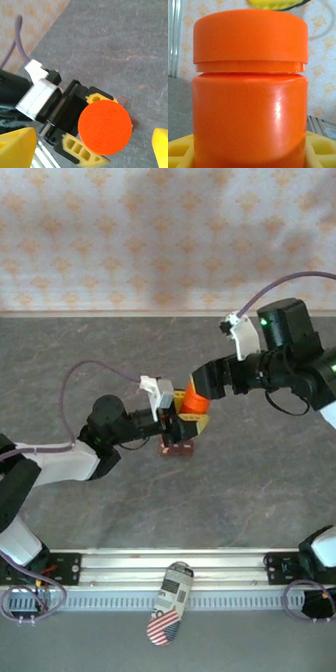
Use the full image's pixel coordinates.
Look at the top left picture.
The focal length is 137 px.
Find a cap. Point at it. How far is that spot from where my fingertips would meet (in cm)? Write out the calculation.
Where the fingertips would meet: at (94, 134), depth: about 9.3 cm
Cap: at (105, 128), depth: about 12.4 cm
Forward = object depth - fingertip depth = 12.4 - 9.3 = 3.1 cm
Right of the fingertips: about 1.0 cm
Down from the fingertips: about 0.6 cm
Total distance = sqrt(forward^2 + right^2 + down^2) = sqrt(3.1^2 + 1.0^2 + 0.6^2) = 3.3 cm
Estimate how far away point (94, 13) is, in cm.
60.4
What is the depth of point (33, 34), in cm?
72.2
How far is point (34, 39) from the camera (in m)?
0.738
